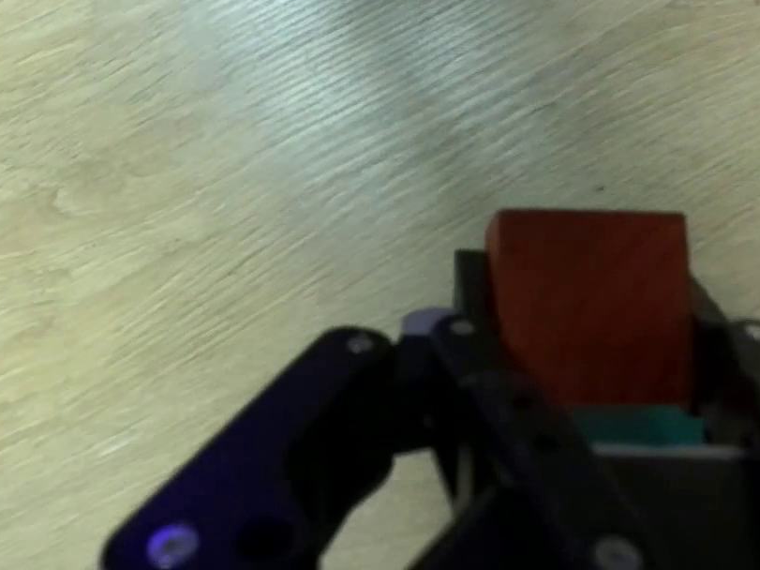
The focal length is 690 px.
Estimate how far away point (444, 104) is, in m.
0.31
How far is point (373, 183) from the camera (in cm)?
30.8
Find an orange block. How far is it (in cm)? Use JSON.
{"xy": [588, 266], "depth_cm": 14.2}
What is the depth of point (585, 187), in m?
0.30
